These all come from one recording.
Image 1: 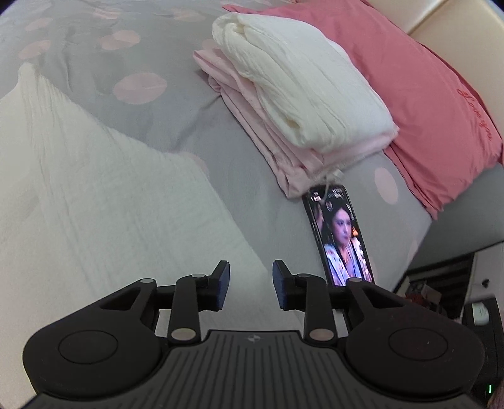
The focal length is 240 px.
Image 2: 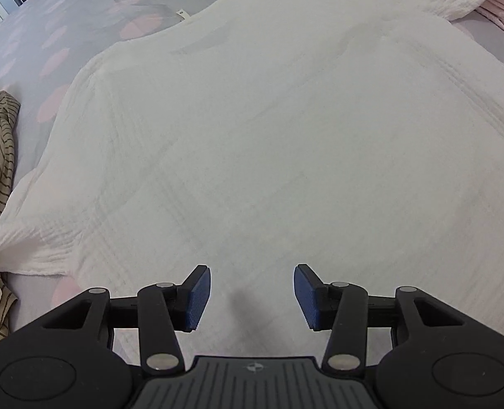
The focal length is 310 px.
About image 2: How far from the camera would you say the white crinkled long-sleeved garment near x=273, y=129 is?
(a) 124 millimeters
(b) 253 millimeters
b

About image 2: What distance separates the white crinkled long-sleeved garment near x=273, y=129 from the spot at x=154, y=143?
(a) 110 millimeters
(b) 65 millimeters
a

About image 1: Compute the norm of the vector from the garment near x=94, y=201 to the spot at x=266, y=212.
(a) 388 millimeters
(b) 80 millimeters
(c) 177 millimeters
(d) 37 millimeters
c

